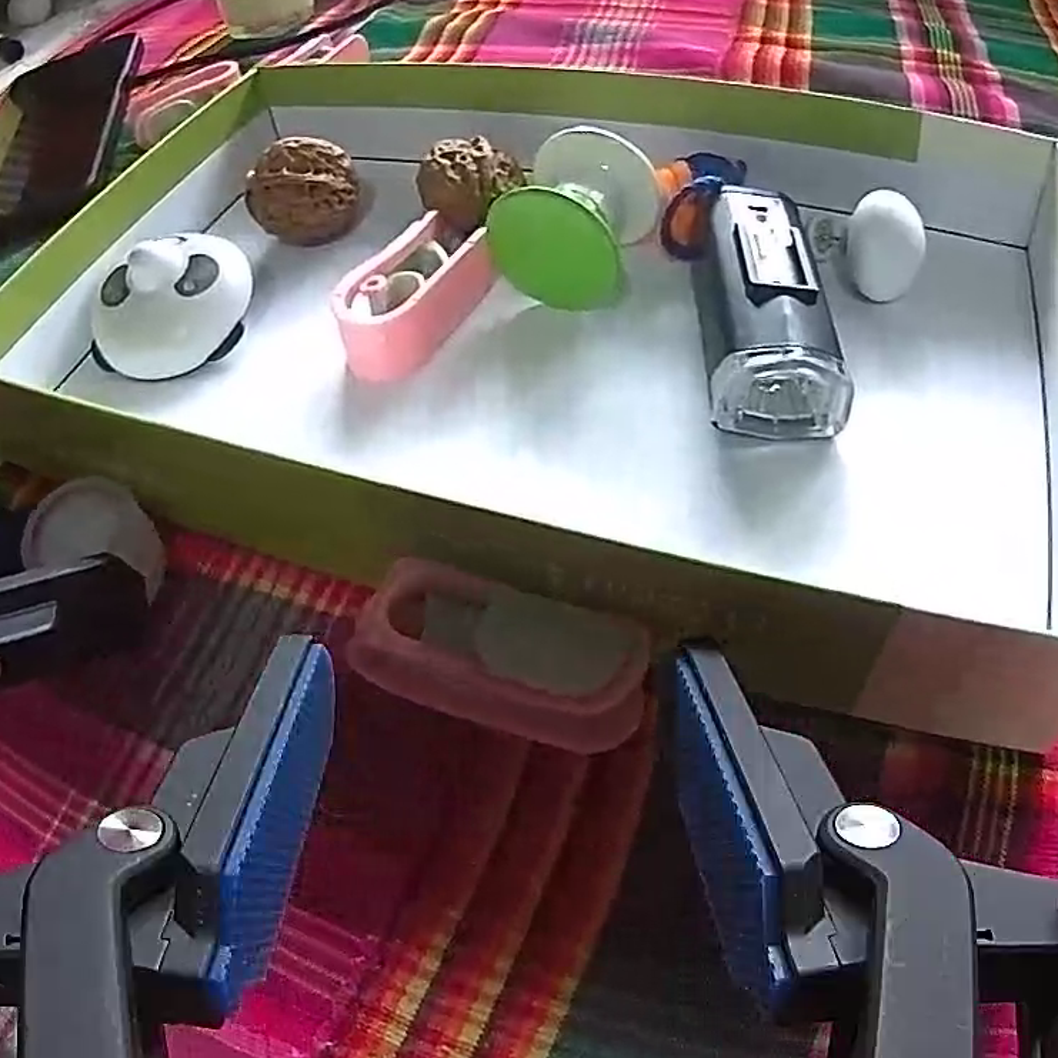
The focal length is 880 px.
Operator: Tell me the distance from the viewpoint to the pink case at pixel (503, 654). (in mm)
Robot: roughly 129 millimetres
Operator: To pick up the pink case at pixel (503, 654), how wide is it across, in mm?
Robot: roughly 22 millimetres
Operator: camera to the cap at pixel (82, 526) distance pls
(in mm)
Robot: roughly 161 millimetres
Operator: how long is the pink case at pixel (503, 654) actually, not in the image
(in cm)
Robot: roughly 4.7 centimetres
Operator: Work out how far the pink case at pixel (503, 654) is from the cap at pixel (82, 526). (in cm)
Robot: roughly 9.0 centimetres
